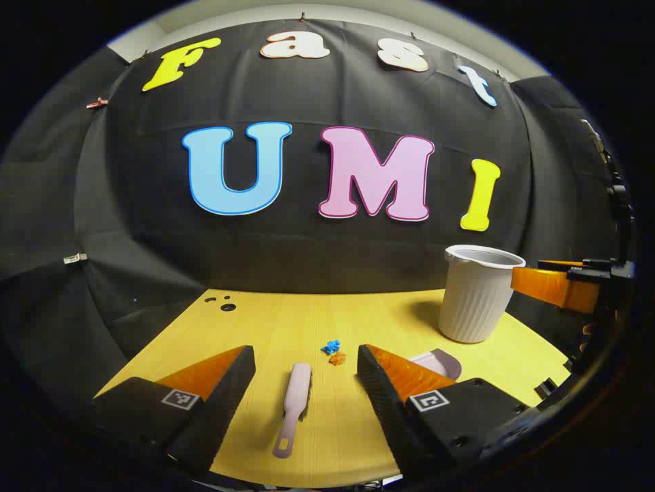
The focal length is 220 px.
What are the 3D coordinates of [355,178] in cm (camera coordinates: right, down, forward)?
(8.7, -22.5, 61.6)

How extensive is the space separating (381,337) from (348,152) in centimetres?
58.8

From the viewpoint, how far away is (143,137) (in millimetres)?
466

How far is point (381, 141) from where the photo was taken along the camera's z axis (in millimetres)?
579

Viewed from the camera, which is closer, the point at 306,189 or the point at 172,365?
the point at 172,365

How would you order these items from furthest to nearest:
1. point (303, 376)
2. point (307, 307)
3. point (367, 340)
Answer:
point (307, 307)
point (367, 340)
point (303, 376)

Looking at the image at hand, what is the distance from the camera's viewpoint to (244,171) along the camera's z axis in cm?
57.1

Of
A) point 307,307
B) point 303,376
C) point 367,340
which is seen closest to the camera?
point 303,376

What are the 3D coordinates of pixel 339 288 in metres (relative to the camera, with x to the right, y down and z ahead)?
(0.043, 0.168, 0.747)

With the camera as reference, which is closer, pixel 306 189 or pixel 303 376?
pixel 303 376

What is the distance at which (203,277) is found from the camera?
0.687 metres

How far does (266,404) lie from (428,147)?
85.6cm

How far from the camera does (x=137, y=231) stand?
0.575 metres

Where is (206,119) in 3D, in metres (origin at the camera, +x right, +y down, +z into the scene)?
(-0.358, -0.450, 0.491)

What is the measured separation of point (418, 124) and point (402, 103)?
93mm

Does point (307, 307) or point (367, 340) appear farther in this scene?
point (307, 307)

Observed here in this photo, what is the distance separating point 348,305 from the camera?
2.246ft

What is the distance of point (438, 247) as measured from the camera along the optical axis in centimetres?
69.7

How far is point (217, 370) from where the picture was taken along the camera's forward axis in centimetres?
9.6

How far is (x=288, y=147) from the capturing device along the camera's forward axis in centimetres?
57.0

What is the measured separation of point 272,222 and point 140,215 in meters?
0.500

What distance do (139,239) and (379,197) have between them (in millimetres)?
858

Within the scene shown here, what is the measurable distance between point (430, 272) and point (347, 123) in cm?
62.7
